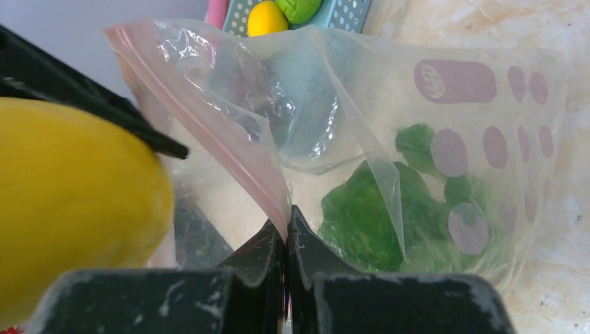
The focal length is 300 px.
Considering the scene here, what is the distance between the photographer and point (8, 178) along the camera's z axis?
0.08 metres

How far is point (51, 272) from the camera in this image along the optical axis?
0.275ft

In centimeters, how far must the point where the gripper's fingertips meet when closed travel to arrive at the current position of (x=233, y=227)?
40.0

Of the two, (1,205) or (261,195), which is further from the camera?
(261,195)

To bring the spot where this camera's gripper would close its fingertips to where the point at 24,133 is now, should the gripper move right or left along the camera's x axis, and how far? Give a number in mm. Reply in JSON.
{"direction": "left", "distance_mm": 73}

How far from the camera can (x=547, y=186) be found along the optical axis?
0.27m

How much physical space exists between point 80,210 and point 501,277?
1.079ft

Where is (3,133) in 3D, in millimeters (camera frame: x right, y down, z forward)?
(-79, -10, 81)

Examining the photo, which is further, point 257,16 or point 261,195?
point 257,16

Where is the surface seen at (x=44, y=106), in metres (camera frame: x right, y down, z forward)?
(-0.081, -0.020, 0.095)

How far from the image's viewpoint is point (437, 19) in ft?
1.17

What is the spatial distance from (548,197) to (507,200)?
0.04m

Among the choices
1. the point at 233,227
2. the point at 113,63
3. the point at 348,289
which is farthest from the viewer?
the point at 113,63

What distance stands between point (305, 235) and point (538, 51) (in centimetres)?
33.2

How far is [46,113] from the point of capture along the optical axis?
0.09m

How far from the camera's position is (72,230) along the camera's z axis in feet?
0.29

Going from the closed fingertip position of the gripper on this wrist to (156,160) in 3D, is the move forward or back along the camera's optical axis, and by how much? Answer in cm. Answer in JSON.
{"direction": "back", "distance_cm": 2.3}

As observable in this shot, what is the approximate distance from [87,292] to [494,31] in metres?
0.41

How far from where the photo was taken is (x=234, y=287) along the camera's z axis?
0.04 m

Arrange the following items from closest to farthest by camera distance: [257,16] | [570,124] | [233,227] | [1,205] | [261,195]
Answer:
[1,205]
[261,195]
[570,124]
[257,16]
[233,227]

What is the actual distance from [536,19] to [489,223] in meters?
0.21

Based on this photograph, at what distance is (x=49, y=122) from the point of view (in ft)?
0.30

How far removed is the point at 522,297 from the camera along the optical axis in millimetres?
276

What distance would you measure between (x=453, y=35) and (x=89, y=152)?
0.38 m

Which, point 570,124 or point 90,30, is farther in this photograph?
point 90,30

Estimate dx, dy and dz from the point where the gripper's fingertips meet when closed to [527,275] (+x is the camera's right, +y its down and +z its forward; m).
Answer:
(0.220, 0.079, 0.127)

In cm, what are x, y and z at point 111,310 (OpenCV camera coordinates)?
(-1.9, 1.4, 3.0)
